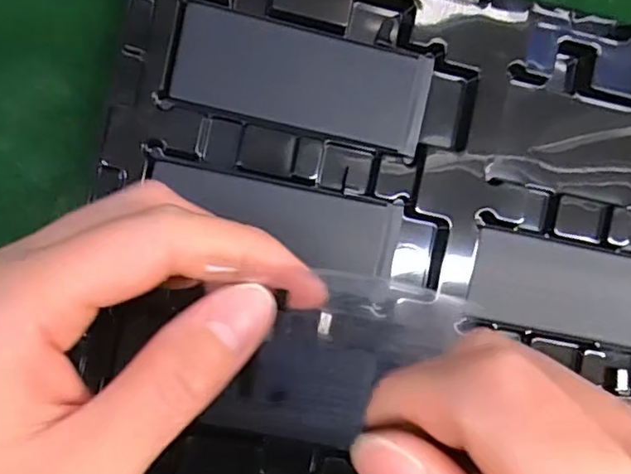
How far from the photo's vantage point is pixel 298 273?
0.153 m

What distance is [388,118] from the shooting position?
0.239m

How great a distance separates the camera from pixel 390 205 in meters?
0.240

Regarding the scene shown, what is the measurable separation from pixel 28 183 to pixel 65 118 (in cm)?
2.9

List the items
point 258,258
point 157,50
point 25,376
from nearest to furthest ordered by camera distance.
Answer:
point 25,376, point 258,258, point 157,50

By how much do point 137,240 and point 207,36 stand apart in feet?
0.388

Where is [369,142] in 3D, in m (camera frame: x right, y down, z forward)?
(0.021, -0.036, 0.239)

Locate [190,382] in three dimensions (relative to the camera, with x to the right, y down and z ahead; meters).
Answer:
(-0.028, 0.033, 0.138)

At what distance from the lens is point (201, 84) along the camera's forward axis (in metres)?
0.229

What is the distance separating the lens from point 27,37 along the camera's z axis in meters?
0.237

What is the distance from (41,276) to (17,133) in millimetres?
133

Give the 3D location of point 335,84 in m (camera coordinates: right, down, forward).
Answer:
(0.008, -0.059, 0.238)

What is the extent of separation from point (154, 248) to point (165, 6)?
0.119 metres

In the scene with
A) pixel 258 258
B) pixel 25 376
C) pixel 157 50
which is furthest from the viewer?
pixel 157 50

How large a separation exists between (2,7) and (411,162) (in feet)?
0.553

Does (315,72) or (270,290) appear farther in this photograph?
(315,72)

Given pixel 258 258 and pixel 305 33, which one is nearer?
pixel 258 258

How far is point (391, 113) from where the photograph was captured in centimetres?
23.9

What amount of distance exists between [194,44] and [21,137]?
0.253ft

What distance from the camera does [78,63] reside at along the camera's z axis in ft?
0.780

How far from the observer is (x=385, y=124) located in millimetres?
239

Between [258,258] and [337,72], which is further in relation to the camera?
[337,72]

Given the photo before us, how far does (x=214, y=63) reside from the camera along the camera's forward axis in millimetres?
230
